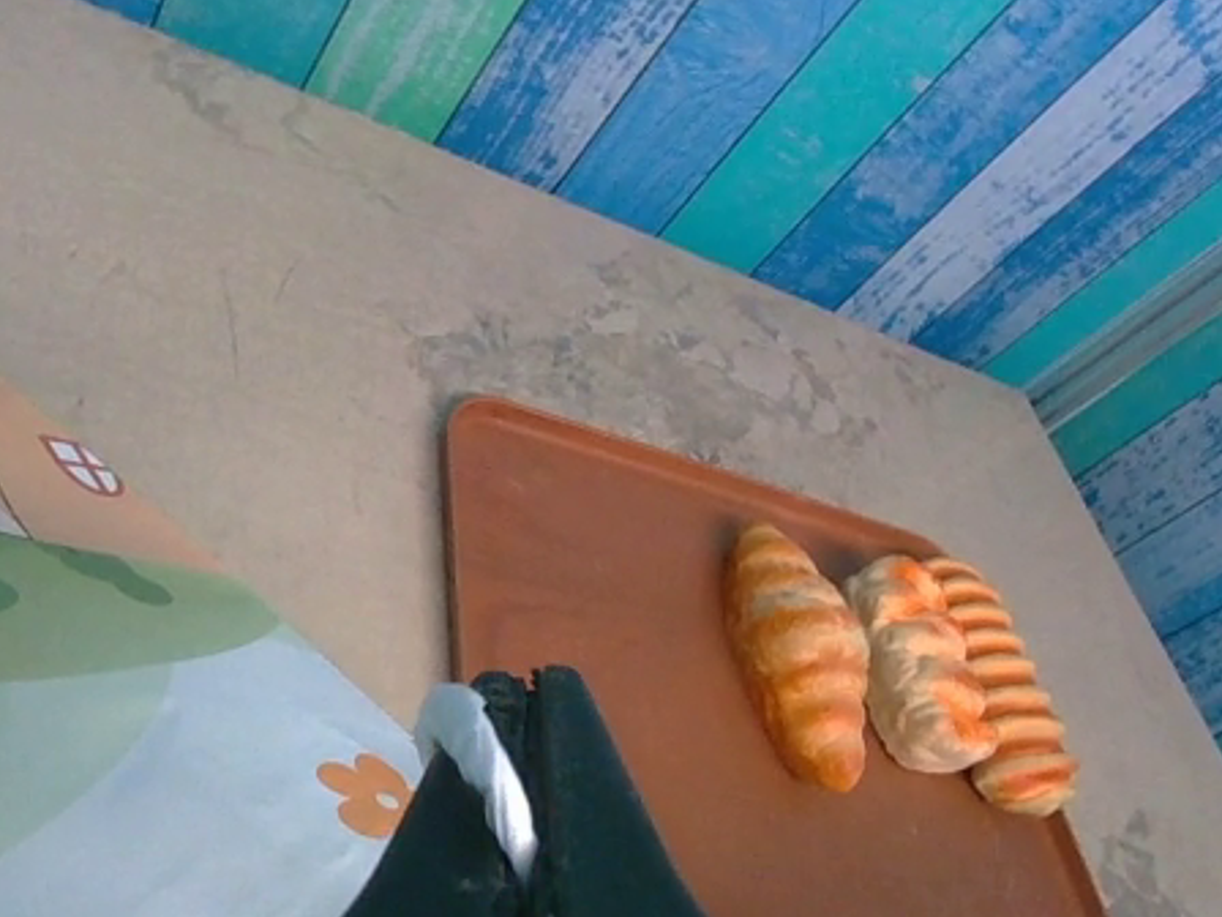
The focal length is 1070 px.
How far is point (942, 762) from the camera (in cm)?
53.1
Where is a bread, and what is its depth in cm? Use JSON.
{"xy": [800, 648], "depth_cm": 50.1}
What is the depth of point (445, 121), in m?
0.69
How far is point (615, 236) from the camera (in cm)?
73.3
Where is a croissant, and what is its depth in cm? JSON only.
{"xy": [1032, 776], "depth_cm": 54.7}
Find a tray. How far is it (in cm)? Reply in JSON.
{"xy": [890, 893], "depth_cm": 48.6}
